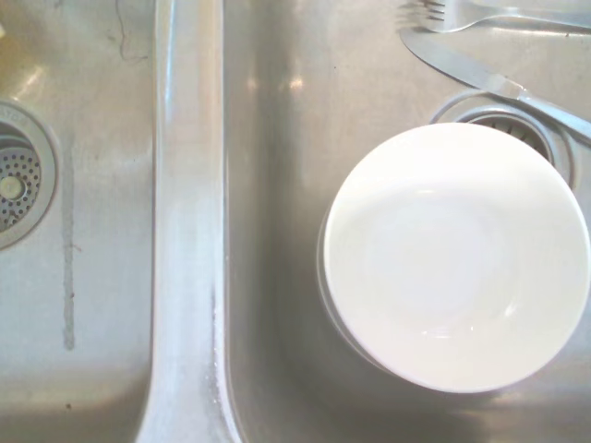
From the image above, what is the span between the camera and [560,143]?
443 mm

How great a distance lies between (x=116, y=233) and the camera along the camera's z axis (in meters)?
0.429

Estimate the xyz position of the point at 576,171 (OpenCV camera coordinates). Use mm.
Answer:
(216, -42, 441)

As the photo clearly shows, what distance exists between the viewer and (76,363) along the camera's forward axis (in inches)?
16.54

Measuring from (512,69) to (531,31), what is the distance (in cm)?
3.6

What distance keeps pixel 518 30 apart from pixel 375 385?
30.5cm

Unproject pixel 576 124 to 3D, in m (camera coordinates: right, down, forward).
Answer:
(0.217, -0.080, 0.444)

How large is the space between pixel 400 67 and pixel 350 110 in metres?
0.053

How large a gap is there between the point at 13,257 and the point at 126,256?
0.085 metres

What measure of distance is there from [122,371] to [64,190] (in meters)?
0.146

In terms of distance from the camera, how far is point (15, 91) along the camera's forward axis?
438 mm

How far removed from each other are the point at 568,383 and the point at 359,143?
0.791 feet

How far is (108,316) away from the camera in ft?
1.390

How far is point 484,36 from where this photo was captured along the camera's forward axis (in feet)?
1.478

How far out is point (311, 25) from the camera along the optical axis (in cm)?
44.7

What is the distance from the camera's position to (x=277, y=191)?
1.387 ft

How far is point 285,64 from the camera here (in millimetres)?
441

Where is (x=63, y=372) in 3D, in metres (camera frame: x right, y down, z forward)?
(-0.180, 0.111, 0.419)
